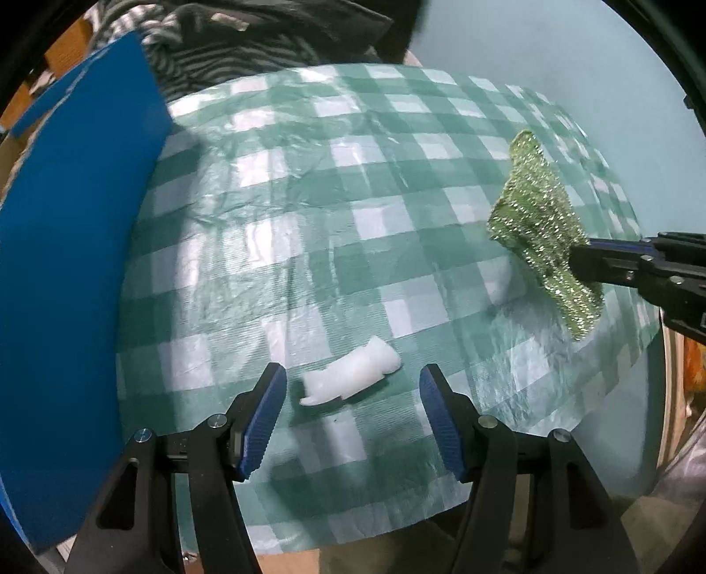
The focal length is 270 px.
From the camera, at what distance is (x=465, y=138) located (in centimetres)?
19.3

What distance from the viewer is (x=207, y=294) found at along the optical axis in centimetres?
14.0

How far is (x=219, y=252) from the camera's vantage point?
0.480ft

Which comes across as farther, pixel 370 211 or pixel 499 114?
pixel 499 114

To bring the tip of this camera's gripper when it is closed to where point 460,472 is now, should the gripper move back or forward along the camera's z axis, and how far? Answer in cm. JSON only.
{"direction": "back", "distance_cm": 6.9}

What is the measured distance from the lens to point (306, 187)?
162mm

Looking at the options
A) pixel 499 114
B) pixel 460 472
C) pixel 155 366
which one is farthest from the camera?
pixel 499 114

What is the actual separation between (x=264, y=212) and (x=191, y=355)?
9.6 centimetres

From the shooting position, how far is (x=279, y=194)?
0.16 m

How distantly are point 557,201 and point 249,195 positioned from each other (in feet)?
0.58

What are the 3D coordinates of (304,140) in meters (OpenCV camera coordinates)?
(-0.035, -0.114, 0.172)

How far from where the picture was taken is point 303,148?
6.71 inches

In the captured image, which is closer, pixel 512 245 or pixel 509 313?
pixel 512 245

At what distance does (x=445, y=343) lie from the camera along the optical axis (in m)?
0.15

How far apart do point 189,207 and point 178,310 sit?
0.07 metres

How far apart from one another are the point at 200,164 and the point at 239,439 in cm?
18.5

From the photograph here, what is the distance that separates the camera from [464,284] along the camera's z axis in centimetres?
15.8

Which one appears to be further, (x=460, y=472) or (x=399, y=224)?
(x=399, y=224)

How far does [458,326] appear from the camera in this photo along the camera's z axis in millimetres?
151

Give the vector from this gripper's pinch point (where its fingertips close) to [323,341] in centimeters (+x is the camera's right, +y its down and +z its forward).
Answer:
(-1.5, -1.1, 1.0)

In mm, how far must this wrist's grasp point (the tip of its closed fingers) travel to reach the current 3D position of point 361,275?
52

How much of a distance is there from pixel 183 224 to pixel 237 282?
0.198 feet

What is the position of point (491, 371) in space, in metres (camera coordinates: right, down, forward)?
(0.086, 0.045, 0.146)

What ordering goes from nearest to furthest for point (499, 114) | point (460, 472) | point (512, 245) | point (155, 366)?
point (460, 472)
point (512, 245)
point (155, 366)
point (499, 114)

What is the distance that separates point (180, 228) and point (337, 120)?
142 mm

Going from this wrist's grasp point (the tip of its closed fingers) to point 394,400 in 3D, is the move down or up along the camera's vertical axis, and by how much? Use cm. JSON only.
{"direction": "down", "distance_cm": 2.1}

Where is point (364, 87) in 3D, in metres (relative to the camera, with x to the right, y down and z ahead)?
(0.012, -0.195, 0.197)
